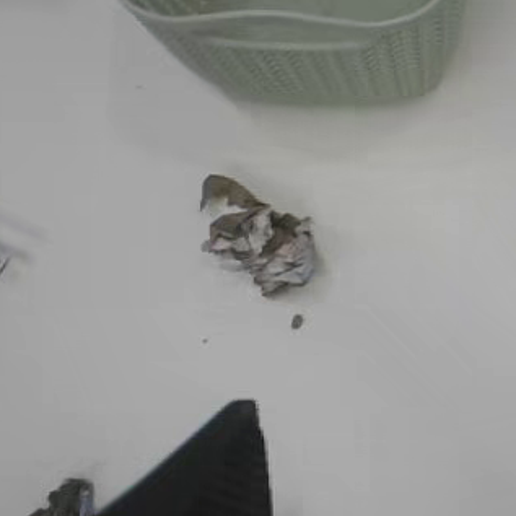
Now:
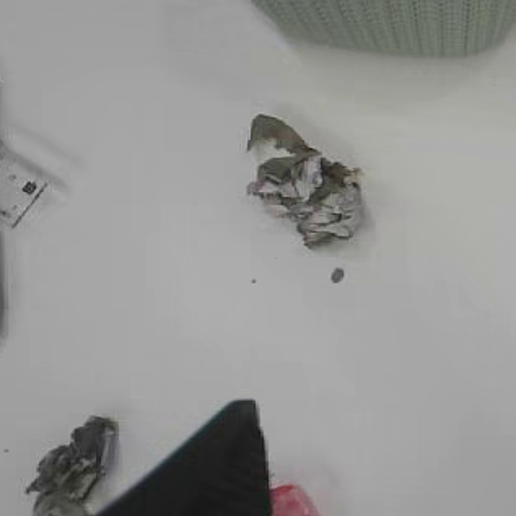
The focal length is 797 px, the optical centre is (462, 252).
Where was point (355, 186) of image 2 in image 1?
[307, 234]
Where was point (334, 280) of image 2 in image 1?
[294, 327]
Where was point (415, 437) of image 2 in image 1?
[381, 470]
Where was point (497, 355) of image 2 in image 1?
[454, 384]
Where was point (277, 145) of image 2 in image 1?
[229, 202]
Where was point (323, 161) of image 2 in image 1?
[272, 214]
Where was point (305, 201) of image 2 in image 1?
[258, 253]
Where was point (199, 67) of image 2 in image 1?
[150, 135]
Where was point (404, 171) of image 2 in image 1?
[352, 216]
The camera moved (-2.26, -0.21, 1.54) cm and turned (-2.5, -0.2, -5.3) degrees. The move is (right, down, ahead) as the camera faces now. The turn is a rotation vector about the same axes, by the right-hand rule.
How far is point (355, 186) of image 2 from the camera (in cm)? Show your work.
Match in image 1: (307, 234)
Lens distortion: small
Corrected for the turn = (307, 234) rotated by (2.5, 0.2, 5.3) degrees = (313, 185)
Parallax in x = 313 - 355 = -42 px
Pixels from centre = 313 - 462 = -149 px
Depth = (focal length * move right - pixels from centre * move ahead) / parallax = (797 * (-2.26) - (-149) * 1.54) / (-42) = (-1801.22 - (-229.46)) / (-42) = -1571.76 / (-42) = 37.4 cm
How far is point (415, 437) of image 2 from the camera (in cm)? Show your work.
Match in image 1: (381, 470)
Lens distortion: small
Corrected for the turn = (381, 470) rotated by (2.5, 0.2, 5.3) degrees = (367, 425)
Parallax in x = 367 - 415 = -48 px
Pixels from centre = 367 - 462 = -95 px
Depth = (focal length * move right - pixels from centre * move ahead) / parallax = (797 * (-2.26) - (-95) * 1.54) / (-48) = (-1801.22 - (-146.3)) / (-48) = -1654.92 / (-48) = 34.5 cm
